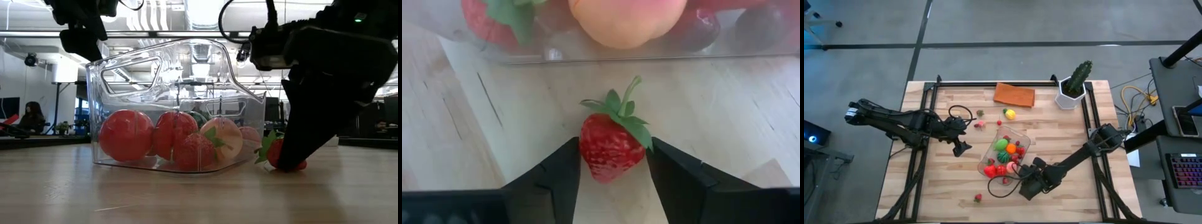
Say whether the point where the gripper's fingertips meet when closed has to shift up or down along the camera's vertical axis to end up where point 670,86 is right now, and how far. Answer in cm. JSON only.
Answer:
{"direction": "up", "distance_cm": 3.2}

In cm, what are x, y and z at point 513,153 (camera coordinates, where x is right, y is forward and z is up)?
(-4.6, 10.6, -2.2)

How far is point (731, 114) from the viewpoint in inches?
4.26

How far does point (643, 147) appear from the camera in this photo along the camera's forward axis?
0.304 feet

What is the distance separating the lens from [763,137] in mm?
107

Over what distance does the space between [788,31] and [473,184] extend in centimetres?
19.0

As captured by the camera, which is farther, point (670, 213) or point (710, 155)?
point (710, 155)

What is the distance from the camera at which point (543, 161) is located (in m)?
0.07

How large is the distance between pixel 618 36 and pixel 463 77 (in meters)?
0.09

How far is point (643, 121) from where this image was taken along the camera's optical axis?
0.10m

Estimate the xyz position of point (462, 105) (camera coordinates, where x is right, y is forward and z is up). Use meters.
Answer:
(-0.075, 0.109, 0.004)

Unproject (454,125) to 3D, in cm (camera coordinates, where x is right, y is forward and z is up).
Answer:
(-7.8, 10.8, -0.7)

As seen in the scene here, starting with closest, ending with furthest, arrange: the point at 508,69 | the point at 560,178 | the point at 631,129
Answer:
the point at 560,178
the point at 631,129
the point at 508,69

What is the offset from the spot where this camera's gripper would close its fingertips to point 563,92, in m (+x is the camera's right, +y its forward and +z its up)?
(-0.031, 0.001, 0.029)

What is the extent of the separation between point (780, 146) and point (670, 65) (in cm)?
7.2

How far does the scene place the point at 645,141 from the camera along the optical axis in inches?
3.56

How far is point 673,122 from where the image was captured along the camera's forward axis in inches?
4.24

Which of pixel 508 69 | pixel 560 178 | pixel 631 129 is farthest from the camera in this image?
pixel 508 69

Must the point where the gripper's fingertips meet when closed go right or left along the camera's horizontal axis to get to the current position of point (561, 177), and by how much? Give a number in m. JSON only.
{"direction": "left", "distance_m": 0.023}

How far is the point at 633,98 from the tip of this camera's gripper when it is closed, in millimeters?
27

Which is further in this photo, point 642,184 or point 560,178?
point 642,184

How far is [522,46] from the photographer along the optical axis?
112mm

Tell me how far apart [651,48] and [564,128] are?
0.07 metres

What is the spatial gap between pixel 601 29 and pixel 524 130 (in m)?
0.06

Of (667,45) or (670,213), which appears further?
(667,45)

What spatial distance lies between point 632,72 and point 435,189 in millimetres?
120

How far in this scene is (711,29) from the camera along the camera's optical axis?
0.357ft
